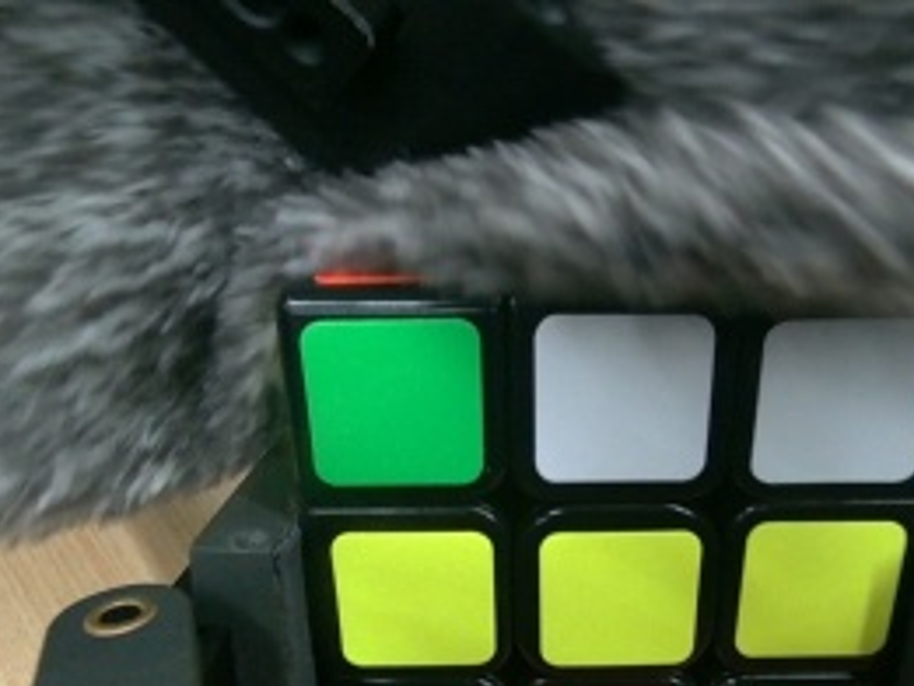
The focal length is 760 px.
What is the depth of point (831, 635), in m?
0.07
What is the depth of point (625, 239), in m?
0.07
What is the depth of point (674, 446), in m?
0.07
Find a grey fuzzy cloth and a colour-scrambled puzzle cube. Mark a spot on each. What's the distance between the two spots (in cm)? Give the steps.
Grey fuzzy cloth: at (740, 187), depth ≈ 7.0 cm
Colour-scrambled puzzle cube: at (618, 488), depth ≈ 7.0 cm
Difference in the image plane ≈ 3.0 cm
Depth difference = 7.0 - 7.0 = 0.0 cm
Total distance = √(difference in the image plane² + depth difference²) = √(3.0² + 0.0²) = 3.0 cm
